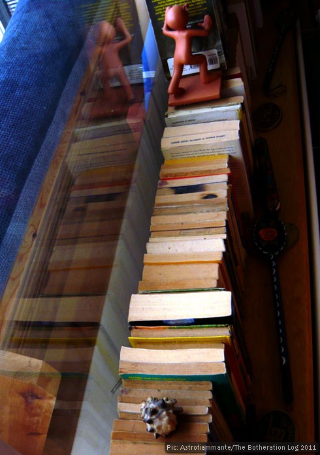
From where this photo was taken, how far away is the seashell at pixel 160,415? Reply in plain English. The camera sees the seashell at pixel 160,415 at a depth of 74.2 centimeters.
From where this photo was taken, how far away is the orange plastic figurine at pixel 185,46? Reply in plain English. The camera sees the orange plastic figurine at pixel 185,46 at a depth of 98.9 centimeters.
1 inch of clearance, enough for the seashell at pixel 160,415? No.
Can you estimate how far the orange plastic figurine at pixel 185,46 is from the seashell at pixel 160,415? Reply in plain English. As the crow flies, the seashell at pixel 160,415 to the orange plastic figurine at pixel 185,46 is 49.3 centimeters.
